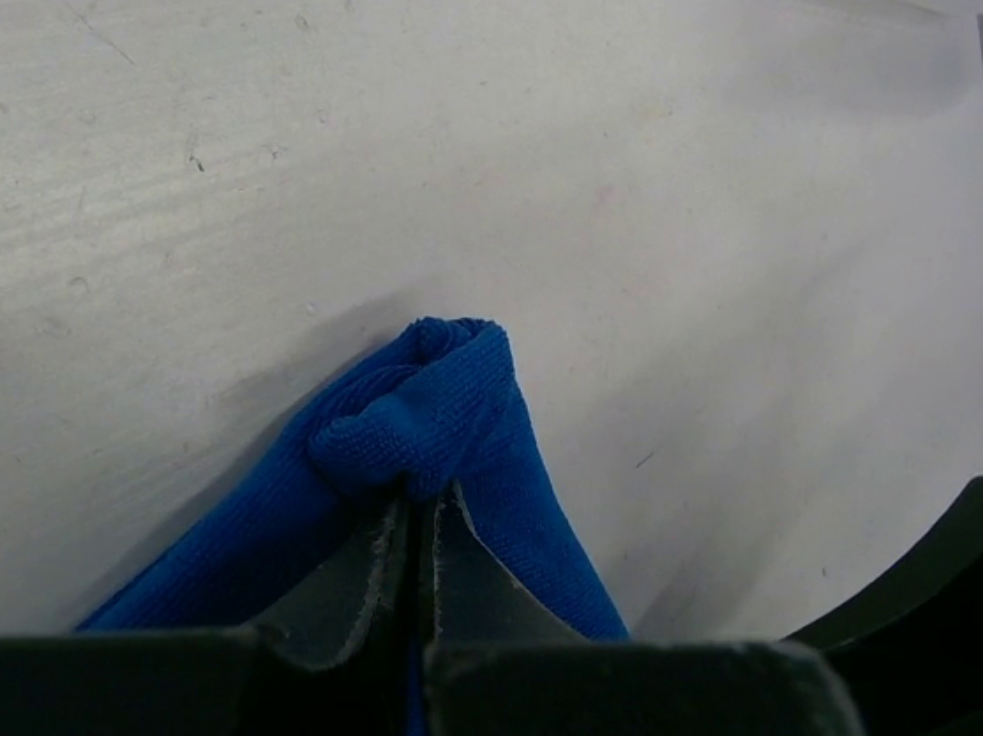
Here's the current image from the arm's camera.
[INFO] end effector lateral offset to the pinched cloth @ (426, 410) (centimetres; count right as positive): +0.1
